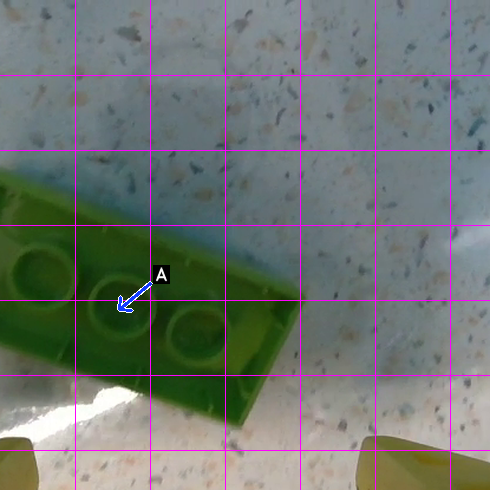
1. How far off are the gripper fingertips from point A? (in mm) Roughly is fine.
34 millimeters.
